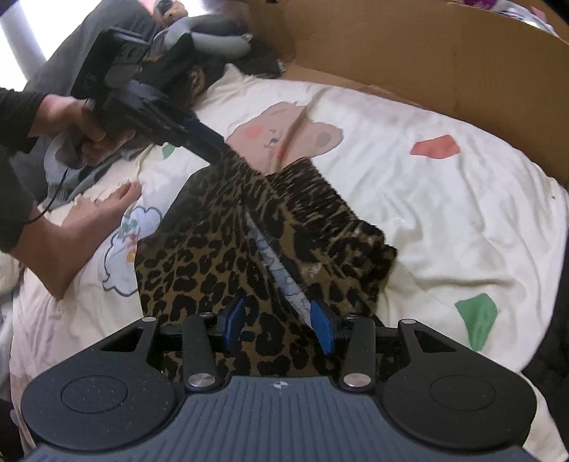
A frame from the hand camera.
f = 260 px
the surface at [95, 350] distance to camera: 5.9 cm
the surface at [382, 81] distance from the surface at [343, 225]: 39.7 cm
the surface at [382, 81] behind the surface at [382, 167] (depth): 12.6 cm
closest to lens, the surface at [440, 133] or the surface at [343, 225]: The surface at [343, 225]
sensor-to-surface at [406, 84] distance: 37.6 cm
